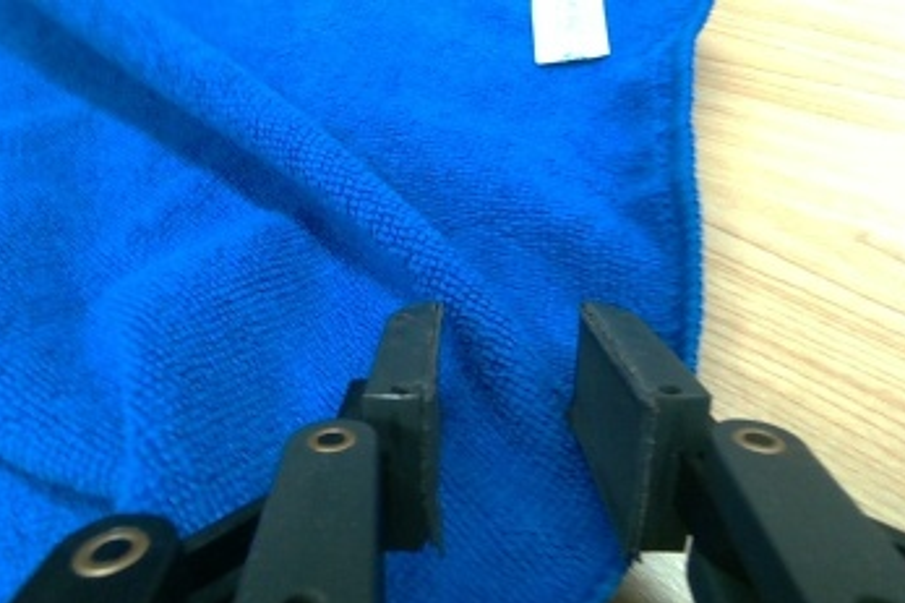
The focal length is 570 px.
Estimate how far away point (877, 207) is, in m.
0.13
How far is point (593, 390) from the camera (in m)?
0.09
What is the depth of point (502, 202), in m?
0.12
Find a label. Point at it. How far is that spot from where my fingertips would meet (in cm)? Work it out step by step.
Where the fingertips would meet: pixel (504, 356), depth ≈ 11.2 cm
Label: pixel (569, 30), depth ≈ 16.2 cm
Ahead = object depth − fingertip depth = 16.2 − 11.2 = 5.0 cm
Right of the fingertips ≈ 2.3 cm
Down from the fingertips ≈ -9.0 cm
Total distance = √(ahead² + right² + down²) = √(5.0² + 2.3² + (-9.0)²) = 10.5 cm
